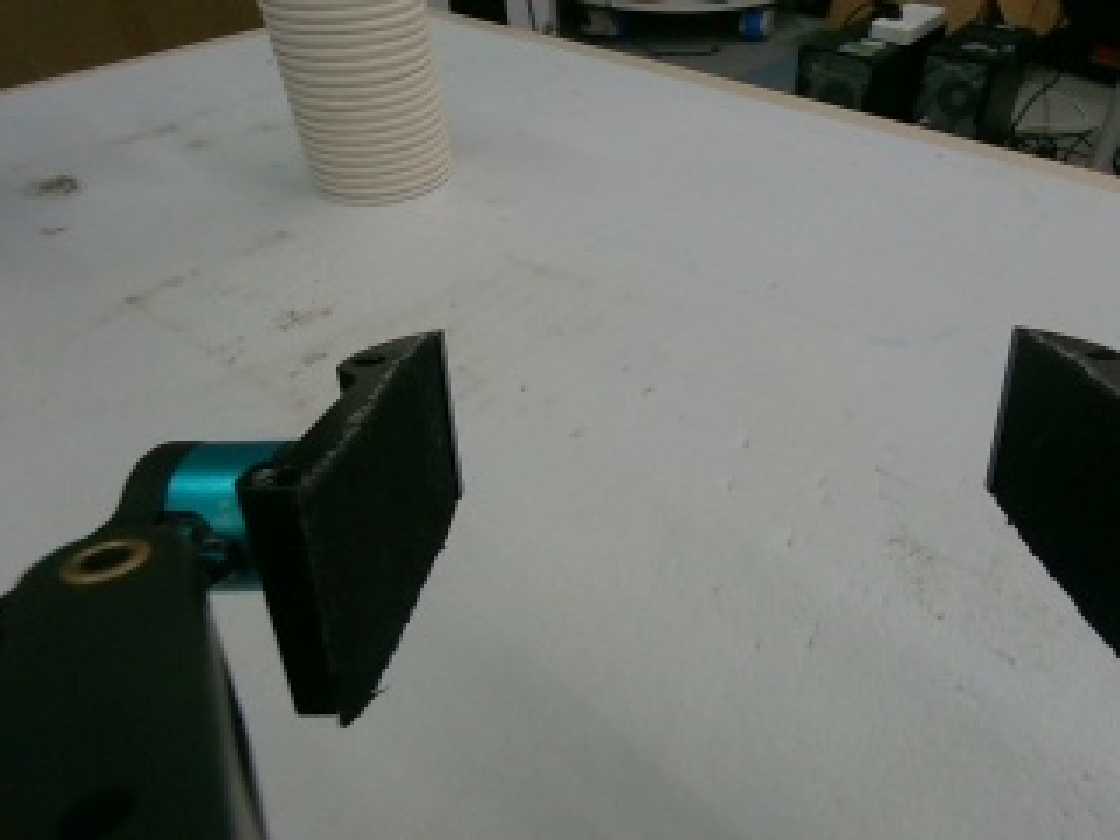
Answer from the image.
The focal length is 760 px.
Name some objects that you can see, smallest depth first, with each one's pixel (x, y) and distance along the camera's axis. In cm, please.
1. white paper cup stack: [358, 75], 34.7 cm
2. black speaker: [852, 71], 156.1 cm
3. black speaker: [971, 82], 158.3 cm

